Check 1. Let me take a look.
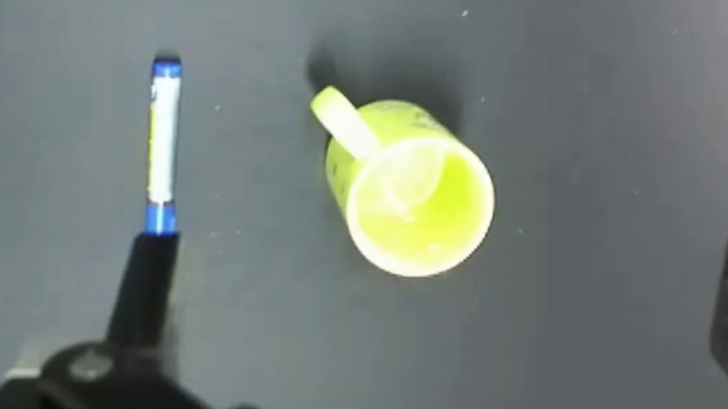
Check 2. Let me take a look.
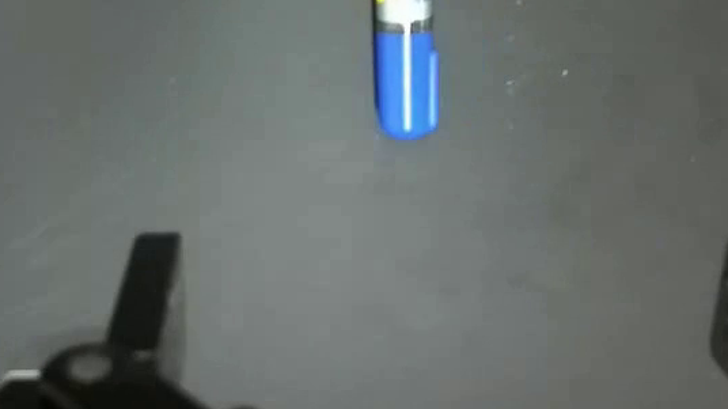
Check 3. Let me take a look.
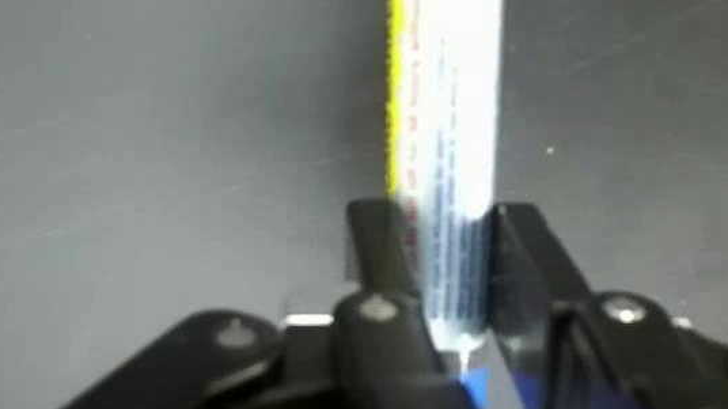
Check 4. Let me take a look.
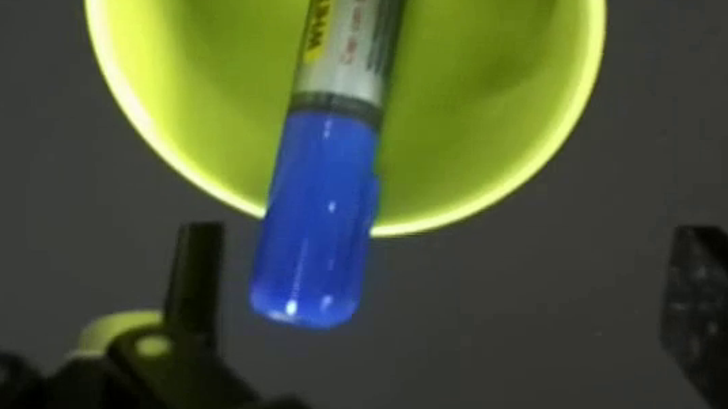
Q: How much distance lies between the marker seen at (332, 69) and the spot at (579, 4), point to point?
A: 4.5 cm
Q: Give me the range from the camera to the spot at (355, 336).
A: 35.8 cm
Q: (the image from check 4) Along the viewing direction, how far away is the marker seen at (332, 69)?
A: 18.2 cm
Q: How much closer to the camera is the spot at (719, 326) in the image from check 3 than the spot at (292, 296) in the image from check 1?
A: 40.7 cm
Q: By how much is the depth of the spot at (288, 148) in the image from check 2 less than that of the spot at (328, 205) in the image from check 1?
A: 34.1 cm
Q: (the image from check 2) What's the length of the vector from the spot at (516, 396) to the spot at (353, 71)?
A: 14.8 cm
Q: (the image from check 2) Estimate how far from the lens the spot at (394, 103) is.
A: 32.6 cm
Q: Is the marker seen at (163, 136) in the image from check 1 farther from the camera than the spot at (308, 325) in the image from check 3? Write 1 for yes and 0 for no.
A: 1
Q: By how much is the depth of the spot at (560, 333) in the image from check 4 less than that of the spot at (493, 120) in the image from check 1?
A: 33.7 cm
